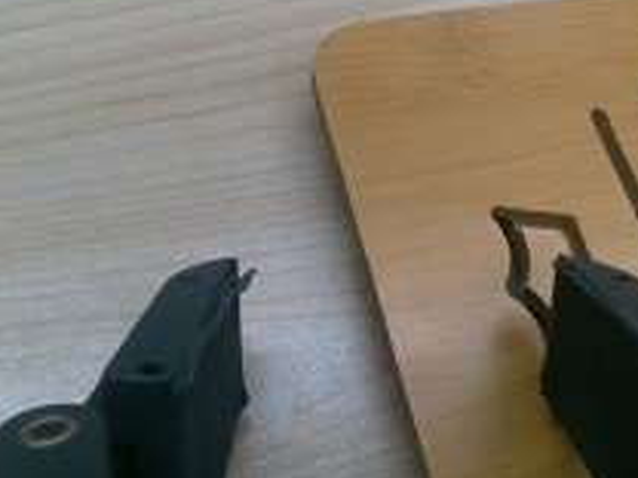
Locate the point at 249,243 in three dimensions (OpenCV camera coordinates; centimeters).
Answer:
(-1.3, 0.1, 12.7)

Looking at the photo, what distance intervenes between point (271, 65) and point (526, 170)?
0.192 ft

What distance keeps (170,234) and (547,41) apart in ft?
0.293

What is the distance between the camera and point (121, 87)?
0.141 metres

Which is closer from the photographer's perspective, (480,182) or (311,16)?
(480,182)

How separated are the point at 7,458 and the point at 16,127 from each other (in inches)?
3.63

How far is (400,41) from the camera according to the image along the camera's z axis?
142 mm

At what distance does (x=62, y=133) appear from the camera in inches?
5.33

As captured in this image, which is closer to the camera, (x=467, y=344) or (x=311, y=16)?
(x=467, y=344)

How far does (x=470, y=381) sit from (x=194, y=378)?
49mm

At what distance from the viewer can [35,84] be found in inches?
5.53

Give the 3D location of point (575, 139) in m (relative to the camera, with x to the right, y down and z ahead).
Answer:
(0.051, -0.020, 0.133)

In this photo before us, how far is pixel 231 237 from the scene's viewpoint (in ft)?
0.419

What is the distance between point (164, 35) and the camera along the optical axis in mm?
149

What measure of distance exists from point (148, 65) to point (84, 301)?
2.14 inches

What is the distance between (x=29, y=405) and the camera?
111 millimetres

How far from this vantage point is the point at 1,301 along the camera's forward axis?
0.391 ft

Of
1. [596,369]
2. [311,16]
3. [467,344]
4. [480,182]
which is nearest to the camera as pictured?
[596,369]

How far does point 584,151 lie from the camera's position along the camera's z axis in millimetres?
132

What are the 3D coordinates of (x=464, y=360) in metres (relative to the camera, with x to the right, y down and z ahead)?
(0.023, 0.020, 0.106)

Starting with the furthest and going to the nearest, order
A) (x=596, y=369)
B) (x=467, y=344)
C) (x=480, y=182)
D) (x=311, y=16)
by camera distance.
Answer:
(x=311, y=16) > (x=480, y=182) > (x=467, y=344) > (x=596, y=369)

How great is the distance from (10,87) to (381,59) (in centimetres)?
7.7
